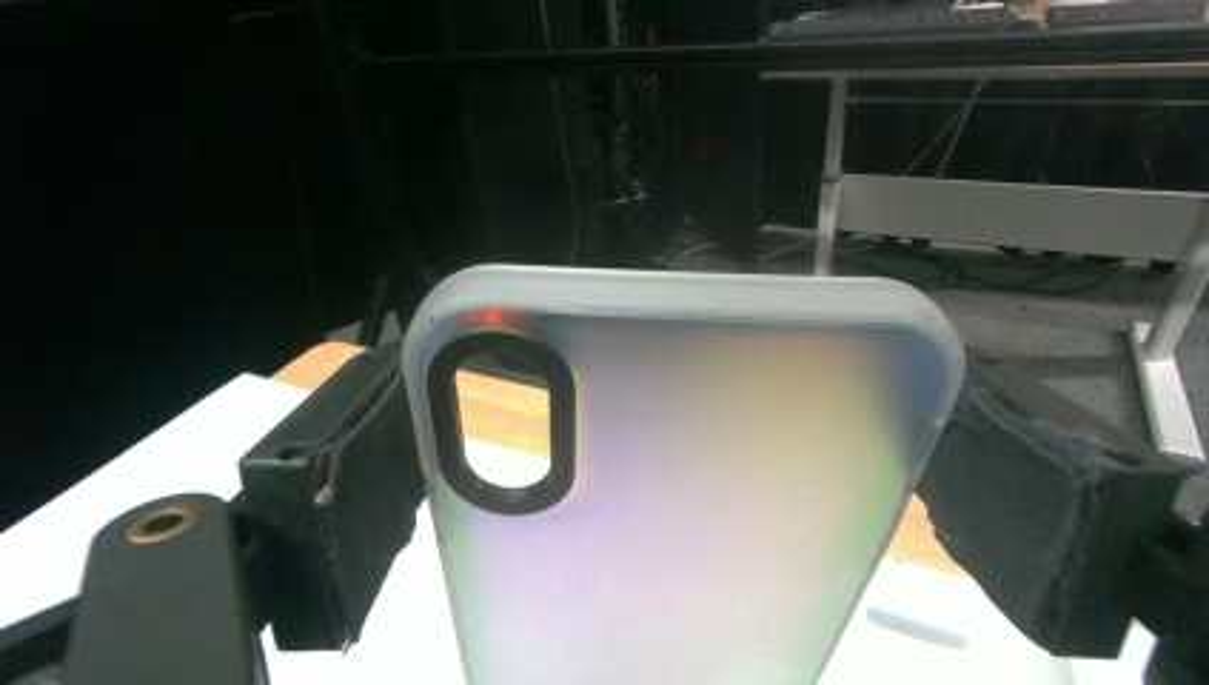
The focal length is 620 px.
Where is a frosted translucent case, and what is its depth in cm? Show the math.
Location: (685, 500)
Opposite edges: (426, 475), (919, 475)
Apparent size = 919 − 426 = 493 px
Actual size ≈ 6.3 cm
Depth = focal length × actual size / apparent size = 620 × 6.3 / 493 = 7.9 cm
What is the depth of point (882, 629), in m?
0.33
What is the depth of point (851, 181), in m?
1.55
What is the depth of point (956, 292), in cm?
178.2
